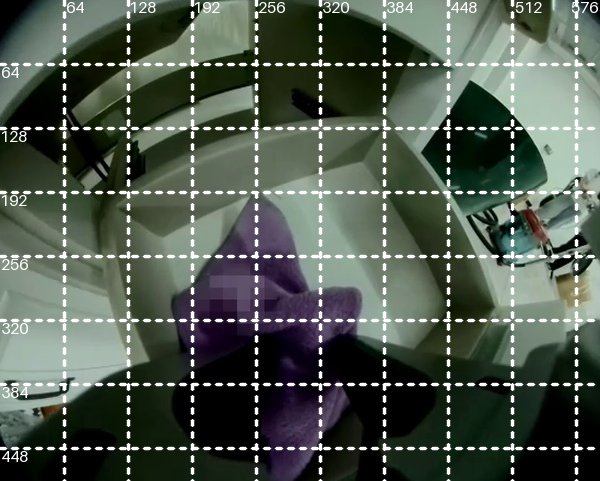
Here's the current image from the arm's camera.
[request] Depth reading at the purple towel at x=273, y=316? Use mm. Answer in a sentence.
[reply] The depth is 96 mm.
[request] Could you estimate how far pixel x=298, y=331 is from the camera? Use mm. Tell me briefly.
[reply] Around 90 mm.
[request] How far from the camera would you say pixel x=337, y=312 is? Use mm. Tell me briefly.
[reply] 93 mm.
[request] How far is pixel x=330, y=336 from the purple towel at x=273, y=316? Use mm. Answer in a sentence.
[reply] My estimate is 37 mm.
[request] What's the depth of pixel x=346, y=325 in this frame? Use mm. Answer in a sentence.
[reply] It's 91 mm away.
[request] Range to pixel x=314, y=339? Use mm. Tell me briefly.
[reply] Approximately 88 mm.
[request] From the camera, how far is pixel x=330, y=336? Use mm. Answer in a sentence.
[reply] I'd say 89 mm.
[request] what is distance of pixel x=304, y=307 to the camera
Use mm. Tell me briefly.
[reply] Close to 95 mm.
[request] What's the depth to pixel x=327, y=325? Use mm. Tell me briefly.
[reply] 91 mm from the camera.
